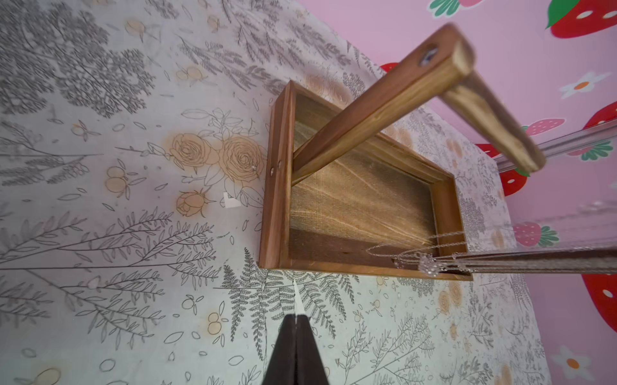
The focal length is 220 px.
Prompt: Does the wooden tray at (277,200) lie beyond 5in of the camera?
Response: Yes

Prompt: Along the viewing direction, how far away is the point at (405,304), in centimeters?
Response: 26.4cm.

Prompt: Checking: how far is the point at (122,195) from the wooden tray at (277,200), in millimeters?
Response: I'd say 101mm.

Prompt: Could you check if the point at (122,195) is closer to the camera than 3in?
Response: No

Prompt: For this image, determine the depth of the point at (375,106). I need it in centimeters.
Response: Somewhere near 10.8cm.

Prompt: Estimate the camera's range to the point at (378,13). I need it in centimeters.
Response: Around 31.2cm.

